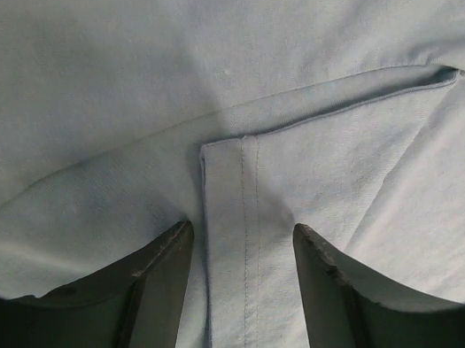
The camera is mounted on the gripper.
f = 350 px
Q: Exercise: find the lateral displacement from the fingertips to the cloth at (101, 76). Measure in cm. Round it. Tell me briefly.
A: 5cm left to line up with the cloth at (101, 76).
